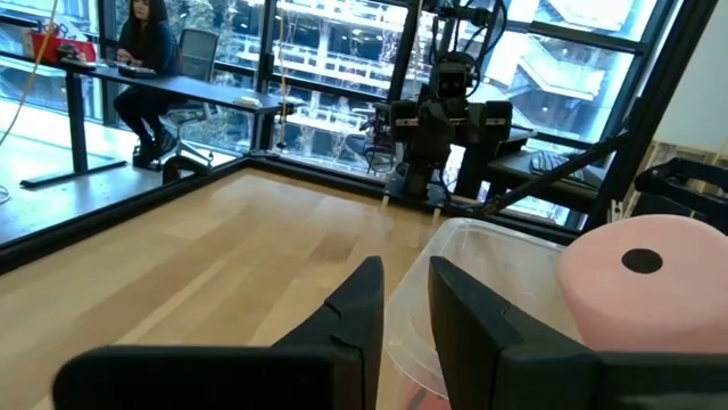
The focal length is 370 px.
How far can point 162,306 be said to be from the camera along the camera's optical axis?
0.972 ft

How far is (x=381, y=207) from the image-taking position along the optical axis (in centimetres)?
57.0

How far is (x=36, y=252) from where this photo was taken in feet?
1.093

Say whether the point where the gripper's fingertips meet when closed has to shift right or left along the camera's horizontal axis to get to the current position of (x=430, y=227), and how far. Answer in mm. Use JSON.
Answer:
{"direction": "right", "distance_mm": 81}

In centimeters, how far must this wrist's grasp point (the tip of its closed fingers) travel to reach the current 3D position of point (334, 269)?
28.9

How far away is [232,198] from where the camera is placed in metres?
0.506

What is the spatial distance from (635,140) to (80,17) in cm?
320.4

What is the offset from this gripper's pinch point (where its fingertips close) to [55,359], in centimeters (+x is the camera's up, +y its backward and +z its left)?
(-8.0, -12.9, 21.5)

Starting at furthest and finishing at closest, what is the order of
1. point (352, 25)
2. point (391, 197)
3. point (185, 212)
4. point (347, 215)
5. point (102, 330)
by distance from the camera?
point (352, 25)
point (391, 197)
point (347, 215)
point (185, 212)
point (102, 330)

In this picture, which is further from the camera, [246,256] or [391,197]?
[391,197]

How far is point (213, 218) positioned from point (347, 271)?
18.2 cm

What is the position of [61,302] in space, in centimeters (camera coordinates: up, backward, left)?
(-7.3, -28.3, 23.7)

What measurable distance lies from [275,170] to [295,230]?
0.231 metres

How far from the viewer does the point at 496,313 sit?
7.1 centimetres

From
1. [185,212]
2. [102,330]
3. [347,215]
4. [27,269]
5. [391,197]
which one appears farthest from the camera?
[391,197]

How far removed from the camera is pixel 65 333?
0.846ft

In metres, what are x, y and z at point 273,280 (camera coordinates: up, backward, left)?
(-0.070, -0.354, 0.090)

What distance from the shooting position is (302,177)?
642 millimetres

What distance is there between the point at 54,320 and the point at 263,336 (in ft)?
0.493

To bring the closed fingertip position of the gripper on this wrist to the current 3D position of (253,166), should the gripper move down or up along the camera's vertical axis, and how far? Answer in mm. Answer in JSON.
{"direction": "up", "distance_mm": 93}

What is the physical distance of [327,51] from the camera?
2.316 m

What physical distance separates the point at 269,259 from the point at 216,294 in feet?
0.243

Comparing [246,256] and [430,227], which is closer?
[246,256]

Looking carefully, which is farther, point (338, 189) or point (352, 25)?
point (352, 25)

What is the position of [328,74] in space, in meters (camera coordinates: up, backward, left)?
(0.857, -2.354, 0.251)

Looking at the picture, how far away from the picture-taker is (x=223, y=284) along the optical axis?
33.6cm
